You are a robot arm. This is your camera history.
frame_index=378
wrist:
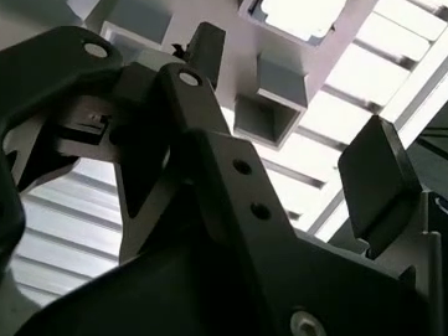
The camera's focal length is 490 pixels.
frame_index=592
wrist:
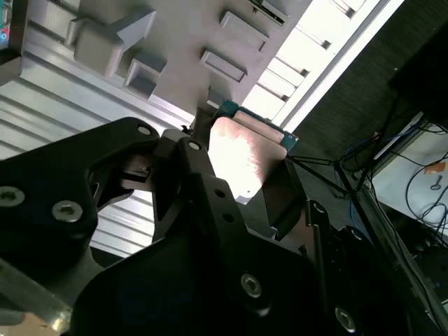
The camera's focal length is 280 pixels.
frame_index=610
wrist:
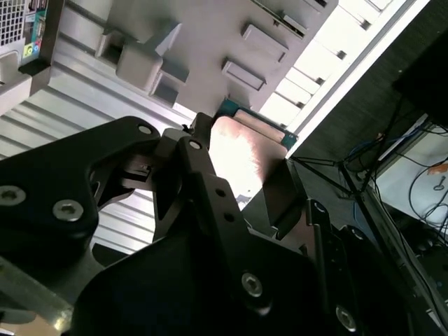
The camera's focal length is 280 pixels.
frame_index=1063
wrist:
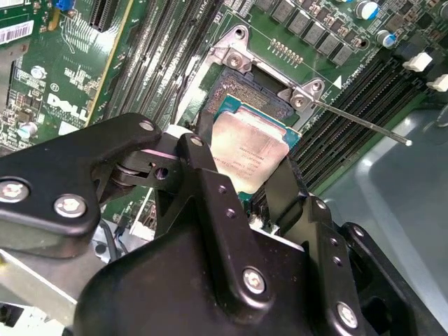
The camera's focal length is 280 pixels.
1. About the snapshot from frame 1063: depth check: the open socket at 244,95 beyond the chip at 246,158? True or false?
True
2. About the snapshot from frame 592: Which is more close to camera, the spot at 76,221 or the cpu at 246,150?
The spot at 76,221
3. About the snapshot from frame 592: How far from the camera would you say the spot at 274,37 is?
31.8 cm
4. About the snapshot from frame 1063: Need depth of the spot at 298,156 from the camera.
19.7 cm
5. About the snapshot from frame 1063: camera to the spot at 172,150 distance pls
10.8 cm
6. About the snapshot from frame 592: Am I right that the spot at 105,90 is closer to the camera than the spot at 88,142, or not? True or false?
False
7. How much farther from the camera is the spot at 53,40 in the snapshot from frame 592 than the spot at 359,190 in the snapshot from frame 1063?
14.3 cm
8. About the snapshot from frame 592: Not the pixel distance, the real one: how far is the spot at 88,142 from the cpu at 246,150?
7.8 cm
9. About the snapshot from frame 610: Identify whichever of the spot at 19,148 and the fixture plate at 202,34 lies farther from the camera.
The spot at 19,148
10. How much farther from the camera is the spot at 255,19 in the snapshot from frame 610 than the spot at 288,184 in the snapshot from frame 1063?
18.0 cm
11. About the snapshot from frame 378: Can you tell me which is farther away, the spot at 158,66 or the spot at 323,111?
The spot at 323,111
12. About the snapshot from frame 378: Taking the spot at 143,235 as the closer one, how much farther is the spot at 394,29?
19.7 cm
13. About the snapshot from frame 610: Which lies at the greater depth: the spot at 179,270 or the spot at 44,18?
The spot at 44,18
